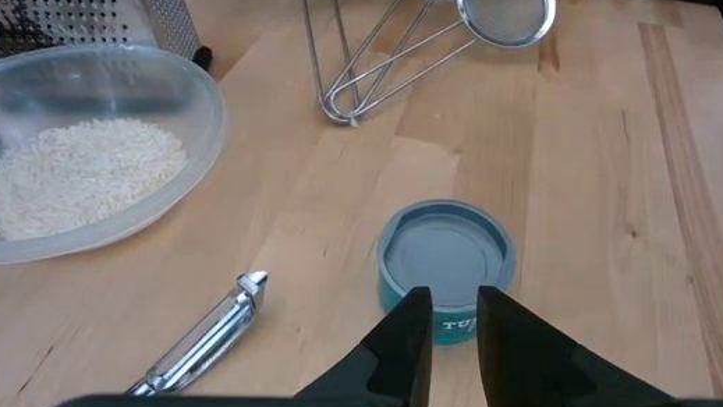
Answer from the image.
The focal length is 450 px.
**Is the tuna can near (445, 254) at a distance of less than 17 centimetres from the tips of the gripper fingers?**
Yes

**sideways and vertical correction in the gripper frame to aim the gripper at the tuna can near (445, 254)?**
0.7 centimetres to the right, then 3.3 centimetres down

